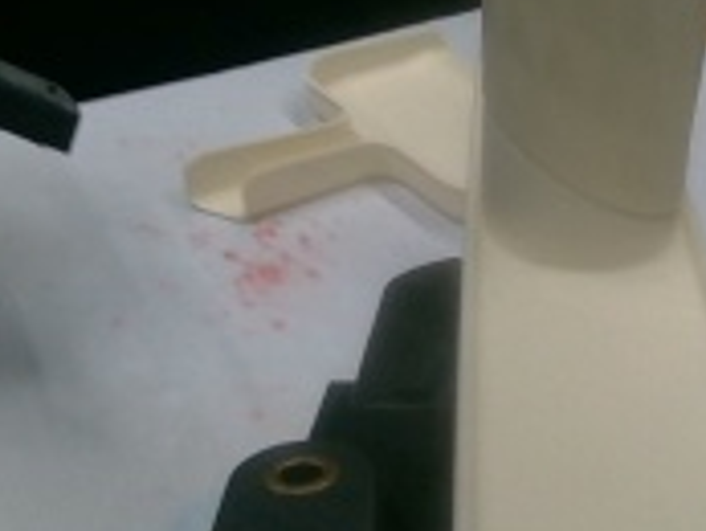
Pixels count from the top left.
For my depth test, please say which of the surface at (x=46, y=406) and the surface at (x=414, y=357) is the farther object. the surface at (x=46, y=406)
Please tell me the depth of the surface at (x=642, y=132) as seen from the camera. 9.4 centimeters
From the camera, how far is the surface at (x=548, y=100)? 9.4 centimeters
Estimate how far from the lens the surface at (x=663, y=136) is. 9.4 centimeters
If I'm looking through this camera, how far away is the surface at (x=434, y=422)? 8.1 centimeters
